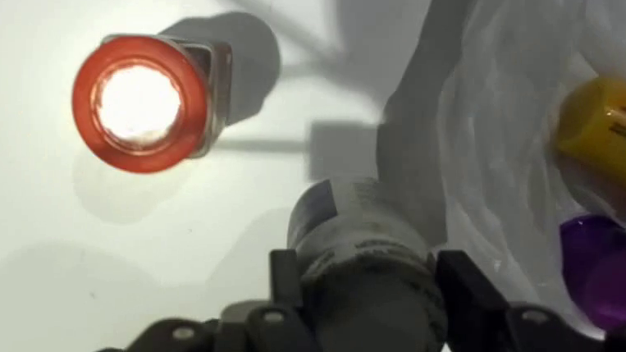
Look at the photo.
<question>What is the distance between the camera and the surface at [326, 121], in metres?</question>
<answer>0.301 meters</answer>
<question>Work out how far the surface at [430, 257] is from the surface at [496, 256]. Use metres.</question>
<answer>0.084 meters</answer>
<question>Distance from the surface at [190, 89] to the surface at [326, 121], in metres?</question>
<answer>0.121 meters</answer>
<question>Tell me how far into the scene the surface at [496, 256] sits, measured from the camera. Use metres.</question>
<answer>0.248 meters</answer>
<question>Depth estimate for the surface at [253, 75], please. Use metres.</question>
<answer>0.294 meters</answer>
<question>Find out if the surface at [190, 89] is farther than 0.13 meters from the camera</question>
<answer>yes</answer>
<question>What is the true 3D distance from the surface at [253, 75] to the surface at [62, 230], in metres?</question>
<answer>0.130 meters</answer>
<question>camera to the surface at [62, 230] distance pls
Use metres.</question>
<answer>0.307 meters</answer>
